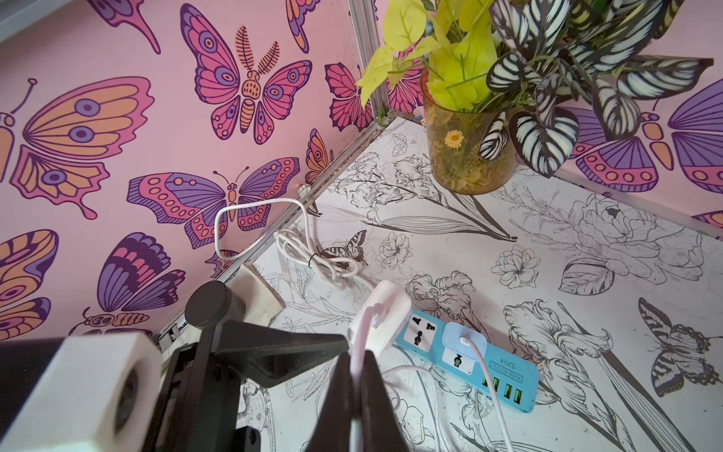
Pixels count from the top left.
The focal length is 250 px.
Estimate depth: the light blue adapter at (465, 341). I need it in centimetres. 26.3 centimetres
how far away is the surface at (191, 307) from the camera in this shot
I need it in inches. 15.7 inches
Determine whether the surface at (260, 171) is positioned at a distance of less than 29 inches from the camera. yep
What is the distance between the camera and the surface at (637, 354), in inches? 11.1 inches
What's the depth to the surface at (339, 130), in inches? 24.0 inches
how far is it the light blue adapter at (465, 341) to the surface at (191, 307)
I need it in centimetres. 39.7 centimetres
